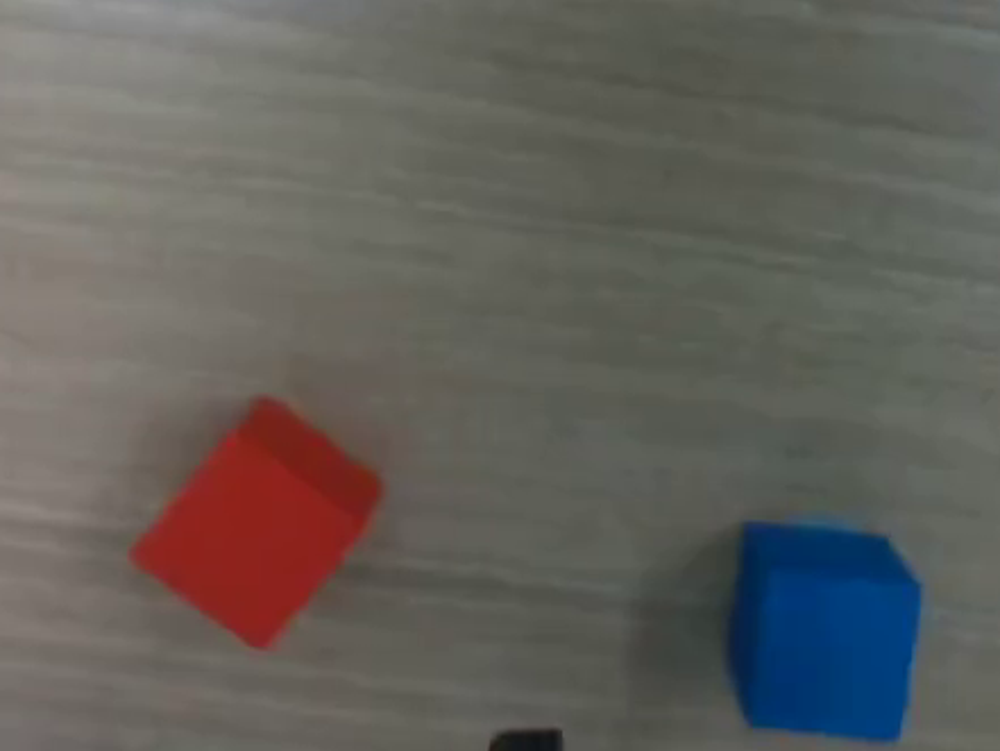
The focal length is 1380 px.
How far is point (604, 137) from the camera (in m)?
0.230
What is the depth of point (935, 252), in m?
0.236
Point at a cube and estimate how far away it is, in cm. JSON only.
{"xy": [831, 600], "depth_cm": 21.5}
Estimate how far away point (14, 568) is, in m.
0.232
